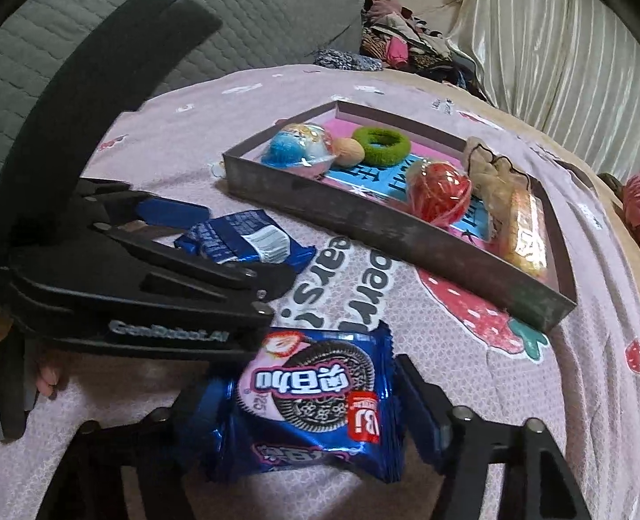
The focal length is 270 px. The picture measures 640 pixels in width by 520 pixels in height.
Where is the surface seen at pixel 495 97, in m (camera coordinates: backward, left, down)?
(-1.636, -1.471, -1.416)

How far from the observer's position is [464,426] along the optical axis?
0.059 meters

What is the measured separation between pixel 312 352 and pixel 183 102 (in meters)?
0.510

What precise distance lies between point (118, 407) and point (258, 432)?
74mm

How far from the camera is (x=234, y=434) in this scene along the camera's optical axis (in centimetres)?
7.7

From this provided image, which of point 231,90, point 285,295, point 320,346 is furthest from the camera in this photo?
point 231,90

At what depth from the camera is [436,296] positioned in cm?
15.9

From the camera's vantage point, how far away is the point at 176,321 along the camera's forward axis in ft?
0.225

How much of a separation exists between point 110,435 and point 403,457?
3.92 inches

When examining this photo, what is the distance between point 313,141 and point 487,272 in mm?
157

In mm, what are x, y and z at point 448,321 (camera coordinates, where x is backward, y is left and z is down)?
(-143, -75, 34)

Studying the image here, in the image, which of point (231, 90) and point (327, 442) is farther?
point (231, 90)

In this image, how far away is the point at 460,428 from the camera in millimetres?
60

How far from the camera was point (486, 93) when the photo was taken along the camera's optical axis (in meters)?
1.639

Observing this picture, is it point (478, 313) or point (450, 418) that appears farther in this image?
point (478, 313)

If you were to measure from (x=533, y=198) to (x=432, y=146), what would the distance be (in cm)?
17.5

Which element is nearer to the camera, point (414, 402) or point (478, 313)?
point (414, 402)

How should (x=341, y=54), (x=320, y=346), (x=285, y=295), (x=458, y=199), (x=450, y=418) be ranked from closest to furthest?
1. (x=450, y=418)
2. (x=320, y=346)
3. (x=285, y=295)
4. (x=458, y=199)
5. (x=341, y=54)

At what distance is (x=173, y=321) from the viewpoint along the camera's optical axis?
68 mm

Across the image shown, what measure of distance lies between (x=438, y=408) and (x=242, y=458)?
0.225 ft

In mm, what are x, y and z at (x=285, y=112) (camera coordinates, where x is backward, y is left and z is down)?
(-361, 50, -221)

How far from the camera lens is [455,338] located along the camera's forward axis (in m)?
0.134

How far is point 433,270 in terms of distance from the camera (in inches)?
6.88
